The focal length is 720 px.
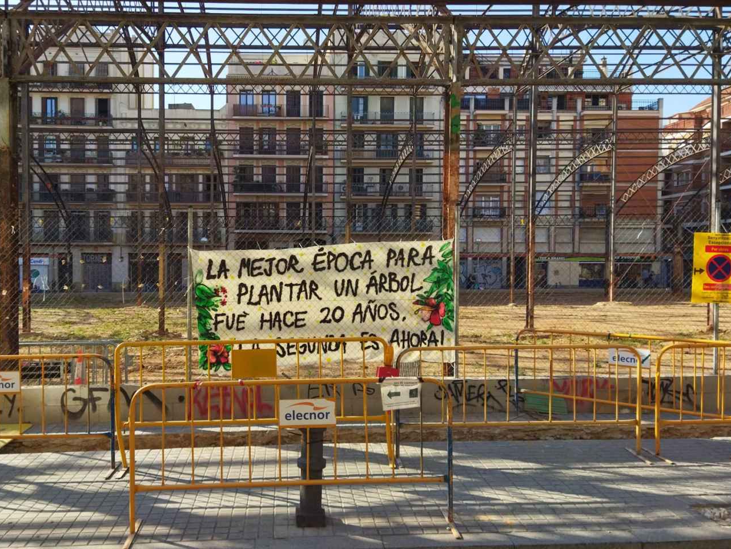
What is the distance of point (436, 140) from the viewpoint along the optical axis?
34.2 m

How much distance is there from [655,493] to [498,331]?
502 inches

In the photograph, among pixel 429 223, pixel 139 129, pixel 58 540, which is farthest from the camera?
pixel 429 223

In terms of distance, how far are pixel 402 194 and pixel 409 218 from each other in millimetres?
6837

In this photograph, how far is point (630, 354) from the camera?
8.42 m

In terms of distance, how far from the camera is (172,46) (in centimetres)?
1787

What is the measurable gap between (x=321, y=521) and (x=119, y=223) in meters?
36.8

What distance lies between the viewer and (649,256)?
133ft

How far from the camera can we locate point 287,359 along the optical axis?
26.2ft

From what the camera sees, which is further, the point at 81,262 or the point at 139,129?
the point at 81,262

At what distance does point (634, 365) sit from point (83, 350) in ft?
25.5

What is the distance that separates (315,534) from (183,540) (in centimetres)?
97

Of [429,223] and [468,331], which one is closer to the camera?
[468,331]

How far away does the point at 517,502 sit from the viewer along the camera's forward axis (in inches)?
239

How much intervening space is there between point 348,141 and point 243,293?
44.0 ft

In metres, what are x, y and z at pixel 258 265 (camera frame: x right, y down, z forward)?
(-1.20, -0.11, 8.05)

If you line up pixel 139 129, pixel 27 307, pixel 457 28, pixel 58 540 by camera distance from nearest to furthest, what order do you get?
pixel 58 540, pixel 457 28, pixel 27 307, pixel 139 129

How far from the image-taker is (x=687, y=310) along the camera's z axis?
26.6m

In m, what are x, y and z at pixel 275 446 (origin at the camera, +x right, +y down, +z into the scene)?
(-0.99, 1.89, 7.84)

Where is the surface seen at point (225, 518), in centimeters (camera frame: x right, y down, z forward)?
(-109, 191, 556)

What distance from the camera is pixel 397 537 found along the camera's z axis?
17.3 ft

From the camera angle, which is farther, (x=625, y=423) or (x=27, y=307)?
(x=27, y=307)

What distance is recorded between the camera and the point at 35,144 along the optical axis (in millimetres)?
41592
